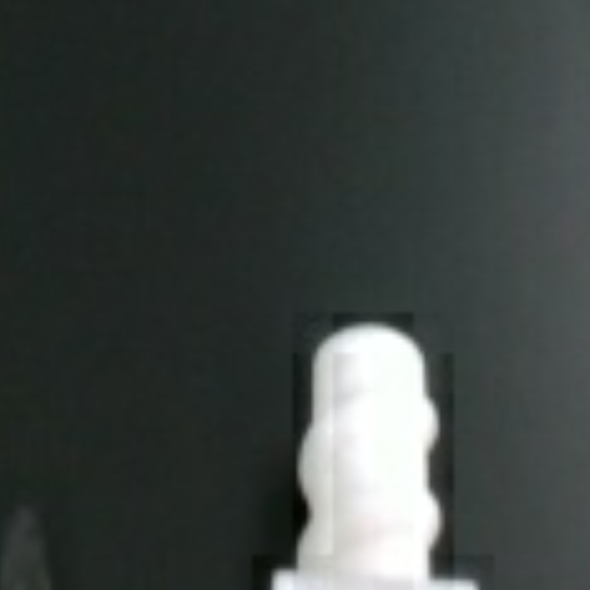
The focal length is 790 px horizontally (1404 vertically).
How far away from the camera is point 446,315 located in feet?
0.53

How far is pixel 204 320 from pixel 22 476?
1.48 inches

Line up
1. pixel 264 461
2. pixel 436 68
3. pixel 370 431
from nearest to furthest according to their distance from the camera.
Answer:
pixel 370 431 → pixel 264 461 → pixel 436 68

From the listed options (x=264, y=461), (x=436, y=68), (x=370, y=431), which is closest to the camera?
(x=370, y=431)

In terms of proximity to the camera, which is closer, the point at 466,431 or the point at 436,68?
the point at 466,431

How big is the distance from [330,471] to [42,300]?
0.224 ft

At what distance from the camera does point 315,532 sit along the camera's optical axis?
13.2cm

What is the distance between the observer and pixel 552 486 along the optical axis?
15.3cm

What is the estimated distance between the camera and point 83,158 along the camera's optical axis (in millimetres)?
174

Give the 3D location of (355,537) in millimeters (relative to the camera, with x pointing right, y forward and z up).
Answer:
(10, 127, -21)

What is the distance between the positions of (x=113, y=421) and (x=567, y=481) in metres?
0.09

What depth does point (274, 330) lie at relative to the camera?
163 mm

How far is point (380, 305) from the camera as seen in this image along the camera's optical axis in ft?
0.54

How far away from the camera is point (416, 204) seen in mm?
169

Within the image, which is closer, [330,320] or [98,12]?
[330,320]

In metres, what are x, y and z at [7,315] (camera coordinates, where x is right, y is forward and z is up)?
(-0.058, 0.166, -0.002)

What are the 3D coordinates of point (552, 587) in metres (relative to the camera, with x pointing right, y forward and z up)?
(0.048, 0.148, -0.030)

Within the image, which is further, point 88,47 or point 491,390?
point 88,47

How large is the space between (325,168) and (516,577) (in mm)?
61

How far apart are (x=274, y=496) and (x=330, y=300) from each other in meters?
0.03

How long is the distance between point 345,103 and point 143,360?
54 mm

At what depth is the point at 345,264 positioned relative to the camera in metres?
0.17

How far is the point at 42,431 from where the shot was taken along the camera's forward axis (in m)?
0.16
